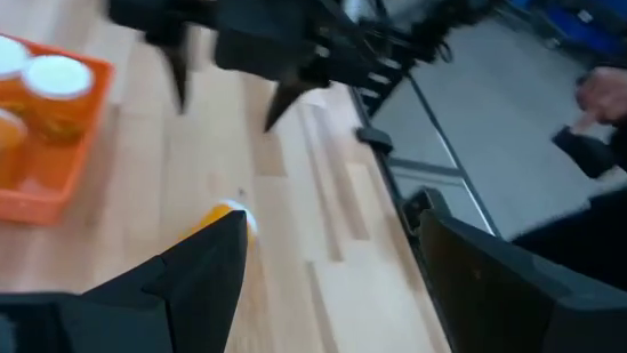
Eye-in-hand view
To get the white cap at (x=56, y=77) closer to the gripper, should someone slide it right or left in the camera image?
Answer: Right
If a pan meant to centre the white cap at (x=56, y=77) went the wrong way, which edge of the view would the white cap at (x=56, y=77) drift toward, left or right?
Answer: Left
